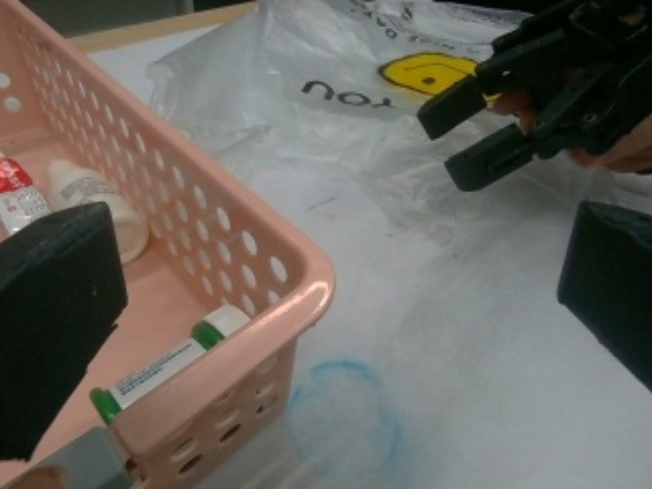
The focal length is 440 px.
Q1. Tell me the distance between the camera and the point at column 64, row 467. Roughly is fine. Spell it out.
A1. eight centimetres

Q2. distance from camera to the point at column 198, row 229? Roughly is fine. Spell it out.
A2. seventeen centimetres

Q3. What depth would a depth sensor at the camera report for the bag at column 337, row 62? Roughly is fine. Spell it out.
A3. forty centimetres

